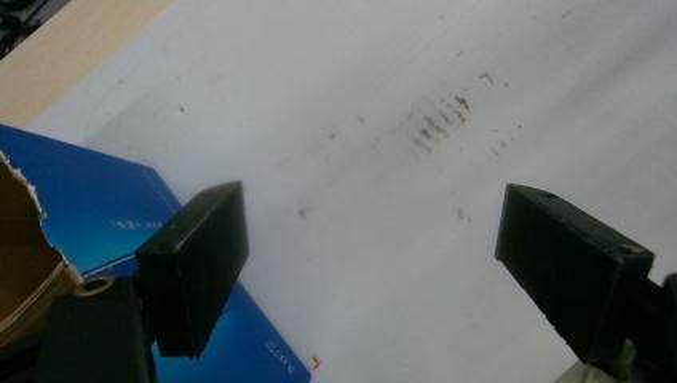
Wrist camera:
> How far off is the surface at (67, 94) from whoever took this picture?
The depth is 0.34 metres.
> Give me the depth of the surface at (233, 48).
Looks like 0.34 metres.
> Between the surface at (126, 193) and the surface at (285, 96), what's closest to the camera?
The surface at (126, 193) is closest.
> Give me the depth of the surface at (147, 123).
0.33 metres from the camera.
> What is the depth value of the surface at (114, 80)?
That's 0.34 metres.
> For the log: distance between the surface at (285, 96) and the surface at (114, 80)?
Roughly 0.17 metres in a straight line.
